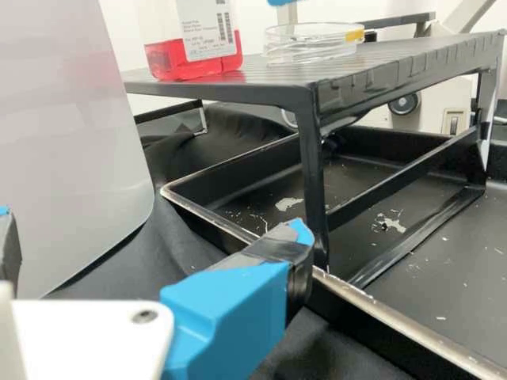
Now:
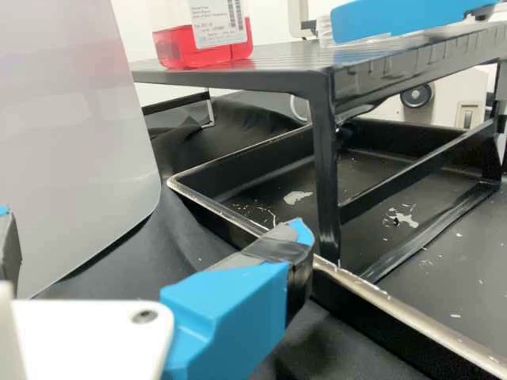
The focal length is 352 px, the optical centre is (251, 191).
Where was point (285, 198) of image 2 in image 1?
[277, 204]
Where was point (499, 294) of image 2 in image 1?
[482, 297]
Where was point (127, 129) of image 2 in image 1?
[120, 139]
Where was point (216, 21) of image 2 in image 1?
[206, 35]
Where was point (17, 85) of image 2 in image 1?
[11, 99]
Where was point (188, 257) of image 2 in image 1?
[181, 265]
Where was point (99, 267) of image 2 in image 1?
[93, 276]
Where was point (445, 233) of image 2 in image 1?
[432, 238]
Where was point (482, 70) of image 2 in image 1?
[465, 77]
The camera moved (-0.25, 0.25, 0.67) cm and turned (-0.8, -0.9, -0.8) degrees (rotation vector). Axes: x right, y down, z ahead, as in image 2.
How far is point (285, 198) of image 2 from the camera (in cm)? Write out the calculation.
Same point in image 1: (277, 204)
Lens distortion: small
Without the rotation = (277, 204) rotated by (0.8, 0.9, 0.8) degrees = (282, 199)
Shift in x = 282 - 285 = -3 px, too small to triangulate
Depth by eye: about 38.5 cm
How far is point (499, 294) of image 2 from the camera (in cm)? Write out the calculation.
Same point in image 1: (482, 297)
Lens distortion: too large to triangulate
Depth by eye: about 22.7 cm
